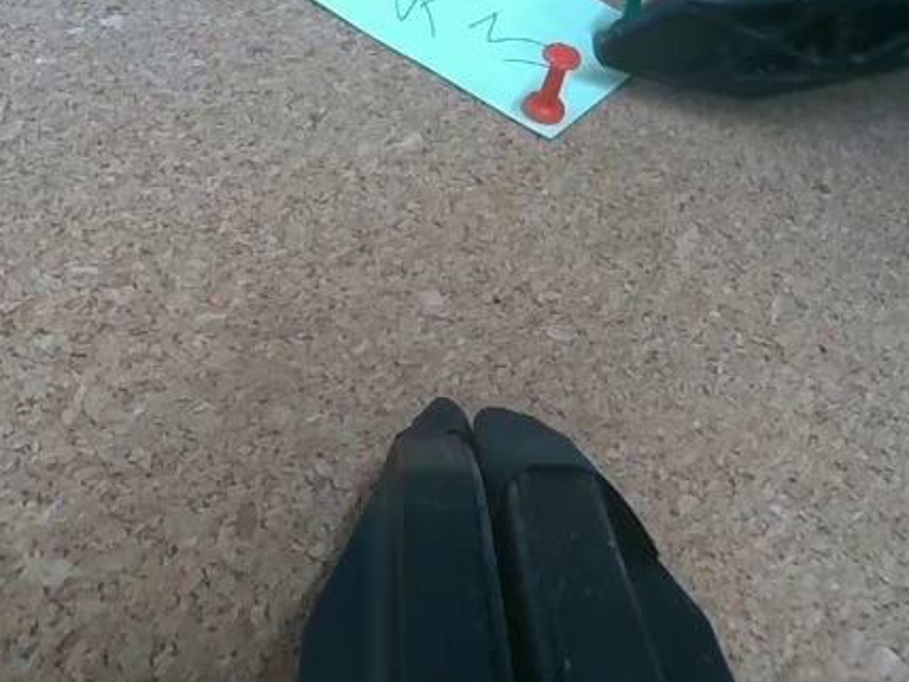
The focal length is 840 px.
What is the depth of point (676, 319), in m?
0.127
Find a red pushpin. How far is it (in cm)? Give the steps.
Location: (542, 105)
Edges: (539, 122), (563, 45)
Size in the image = sqrt((563 - 539)^2 + (122 - 45)^2) = 81 px
Real size ≈ 1.5 cm
Distance from the camera = focal length * real size / size in the image = 840 * 1.5 / 81 = 15.6 cm
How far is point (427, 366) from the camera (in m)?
0.115
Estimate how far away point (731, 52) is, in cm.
15.2
